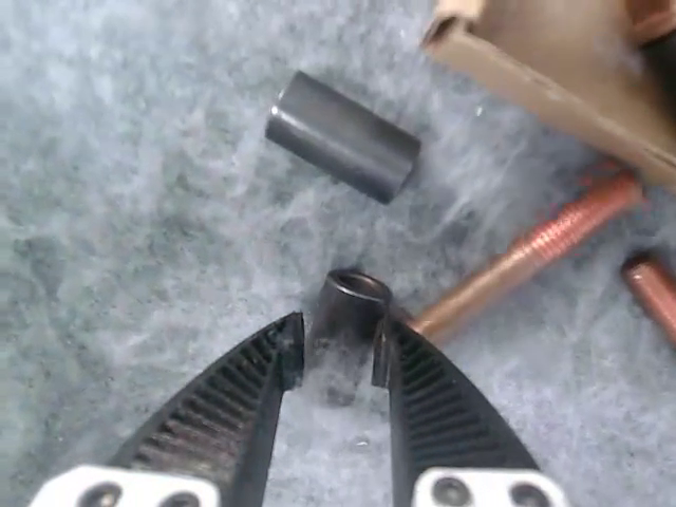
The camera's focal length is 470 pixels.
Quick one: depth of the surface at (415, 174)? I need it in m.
0.124m
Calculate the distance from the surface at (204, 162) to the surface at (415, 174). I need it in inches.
2.2in
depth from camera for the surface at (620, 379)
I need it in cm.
14.5cm
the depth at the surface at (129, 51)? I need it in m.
0.119m
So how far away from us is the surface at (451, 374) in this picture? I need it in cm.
10.6cm
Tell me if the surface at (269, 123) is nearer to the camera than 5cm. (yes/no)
no
